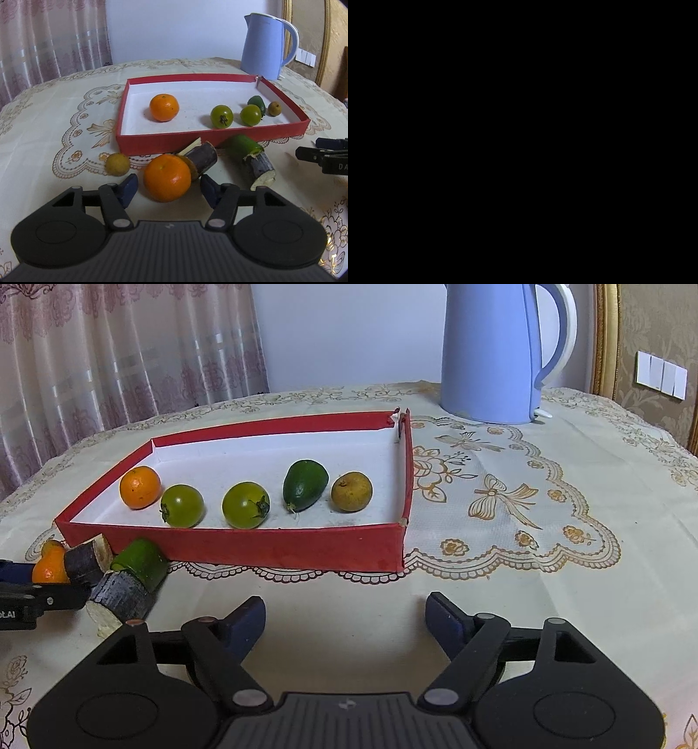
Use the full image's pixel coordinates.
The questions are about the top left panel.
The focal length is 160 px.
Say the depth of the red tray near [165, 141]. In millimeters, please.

about 179 millimeters

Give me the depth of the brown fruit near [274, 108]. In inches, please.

about 9.8 inches

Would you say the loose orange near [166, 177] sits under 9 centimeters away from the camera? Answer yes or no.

no

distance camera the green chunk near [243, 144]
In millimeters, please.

about 165 millimeters

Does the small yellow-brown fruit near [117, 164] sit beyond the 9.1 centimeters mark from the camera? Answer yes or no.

yes

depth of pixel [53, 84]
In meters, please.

about 0.425 meters

